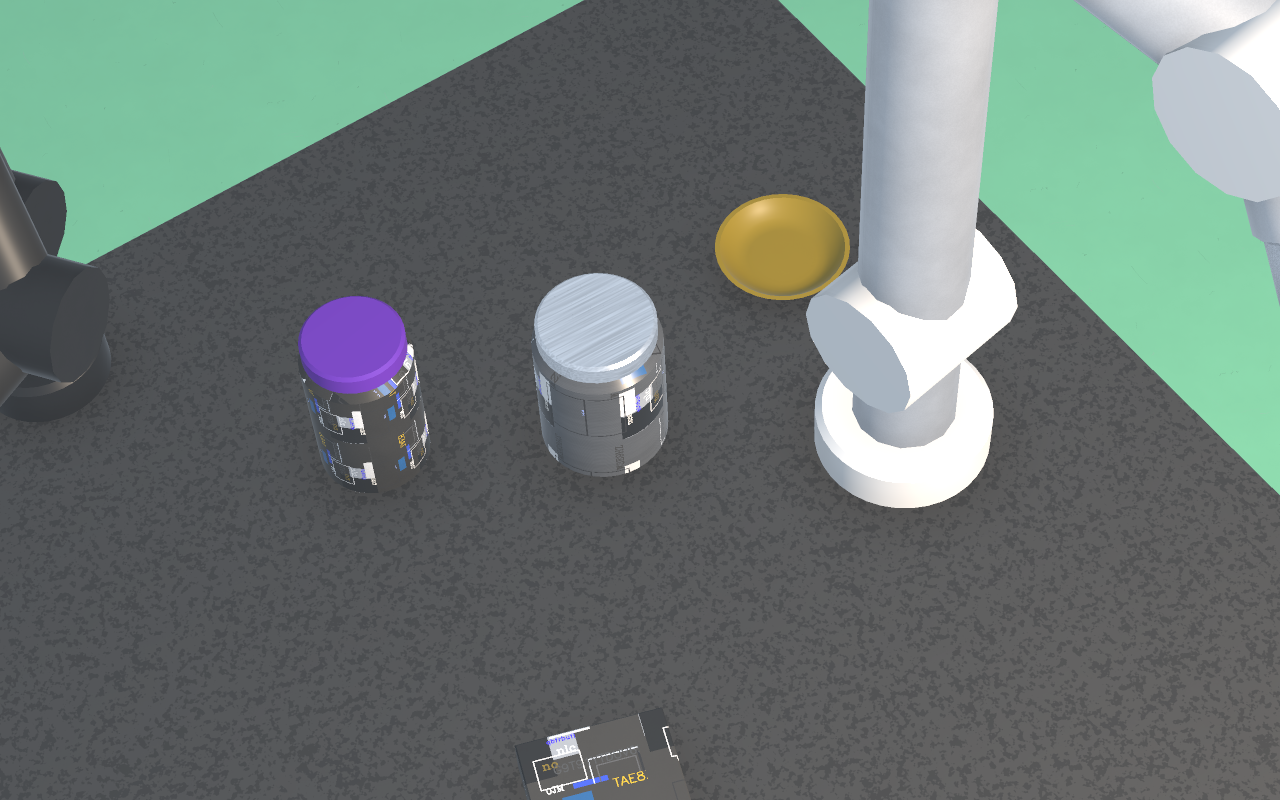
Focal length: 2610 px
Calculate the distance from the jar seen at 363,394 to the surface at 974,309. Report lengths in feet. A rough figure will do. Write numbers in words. One foot.
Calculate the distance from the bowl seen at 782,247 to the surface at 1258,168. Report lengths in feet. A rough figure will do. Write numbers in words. Two feet.
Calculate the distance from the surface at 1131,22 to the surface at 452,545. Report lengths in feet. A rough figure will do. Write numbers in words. Two feet.
